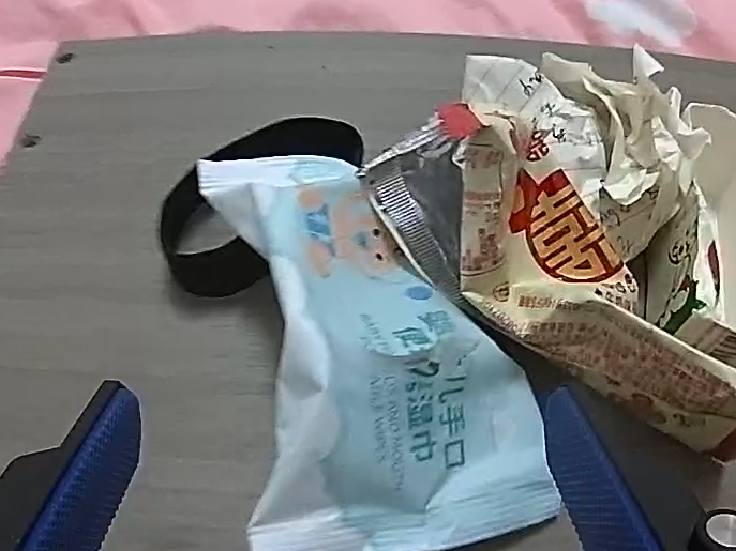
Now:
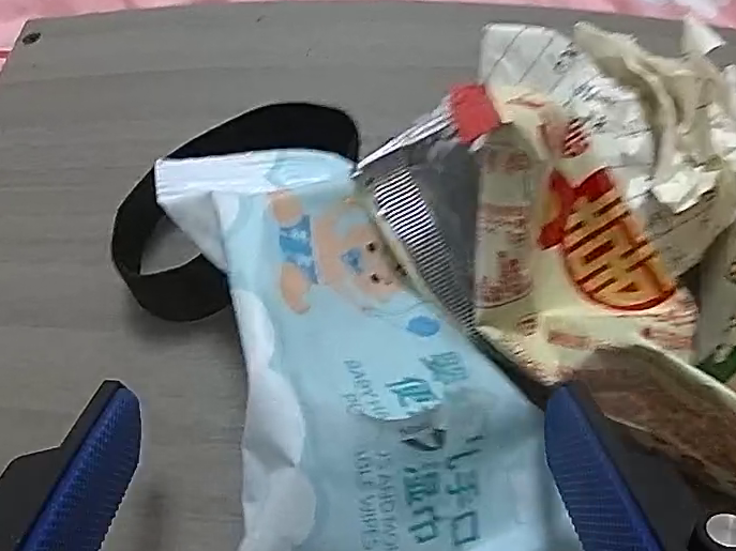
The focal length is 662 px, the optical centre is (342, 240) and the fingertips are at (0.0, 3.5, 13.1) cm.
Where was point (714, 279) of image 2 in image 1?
[658, 263]
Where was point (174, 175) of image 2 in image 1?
[214, 173]
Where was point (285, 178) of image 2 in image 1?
[305, 176]
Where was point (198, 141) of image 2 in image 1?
[230, 147]
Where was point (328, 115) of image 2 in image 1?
[336, 127]
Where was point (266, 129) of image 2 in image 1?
[286, 139]
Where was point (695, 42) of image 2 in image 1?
[642, 67]
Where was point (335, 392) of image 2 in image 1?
[353, 336]
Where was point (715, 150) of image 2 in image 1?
[657, 156]
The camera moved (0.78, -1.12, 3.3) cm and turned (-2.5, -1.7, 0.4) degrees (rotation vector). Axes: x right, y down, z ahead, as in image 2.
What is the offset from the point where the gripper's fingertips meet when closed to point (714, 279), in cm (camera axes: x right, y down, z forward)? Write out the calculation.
Same point in image 1: (658, 263)
Lens distortion: noticeable, but triangulation still works here
Corrected for the turn = (658, 263) rotated by (2.5, 1.7, -0.4) degrees = (682, 232)
Disparity in y = 232 - 279 = -47 px
Pixels from centre = 232 - 240 = -8 px
Depth = (focal length * move down - pixels from centre * move ahead) / disparity = (662 * (-1.12) - (-8) * 3.3) / (-47) = (-741.44 - (-26.4)) / (-47) = -715.04 / (-47) = 15.2 cm
Right of the camera ~ 9.6 cm
Down from the camera ~ 1.0 cm
From the fingertips = (right, down, depth) - fingertips = (9.6, 1.0, 15.2) - (0.0, 3.5, 13.1) = (9.6, -2.5, 2.1) cm
Would closing now pinch that exact spot? no
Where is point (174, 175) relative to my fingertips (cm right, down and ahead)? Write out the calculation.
Same point in image 1: (214, 173)
Lens distortion: small
Corrected for the turn = (214, 173) rotated by (2.5, 1.7, -0.4) degrees = (233, 145)
Disparity in x = 233 - 174 = 59 px
Pixels from centre = 233 - 342 = -109 px
Depth = (focal length * move right - pixels from centre * move ahead) / disparity = (662 * 0.78 - (-109) * 3.3) / 59 = (516.36 - (-359.7)) / 59 = 876.06 / 59 = 14.8 cm
Right of the camera ~ -3.9 cm
Down from the camera ~ -1.5 cm
From the fingertips = (right, down, depth) - fingertips = (-3.9, -1.5, 14.8) - (0.0, 3.5, 13.1) = (-3.9, -5.0, 1.7) cm
Would closing now pinch that exact spot? no
